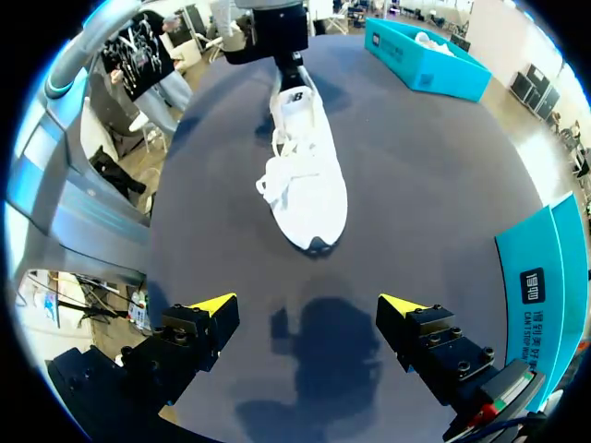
> Range to the shoe at (307,176)? Reply in plain English.
That's 8.5 in.
> Can you tell if the surface at (268,132) is closer to the camera than the surface at (461,203)?
no
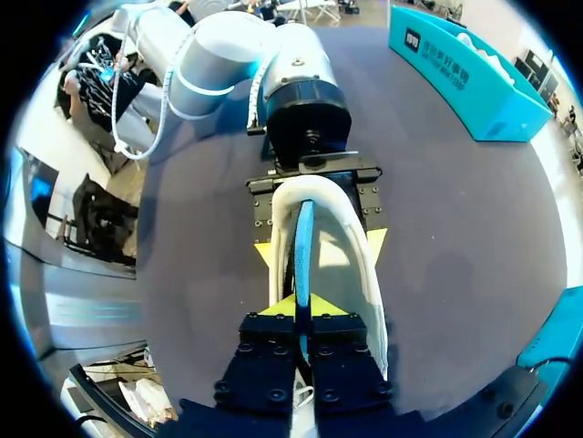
> Range to the insole at (302,237)? Reply in plain English.
That's 3.8 in.
> Can you tell if the surface at (278,121) is closer to the camera than the surface at (187,359)?
yes
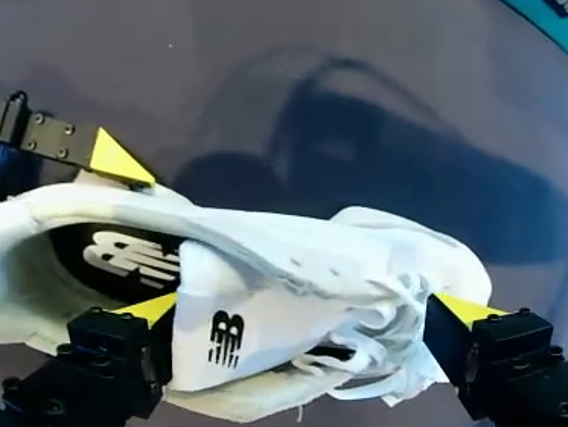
> Range to the surface at (538,276)? Reply in plain English.
That's 11.0 in.
> Can you tell if the surface at (119,87) is closer to the camera than the surface at (498,349)?
no
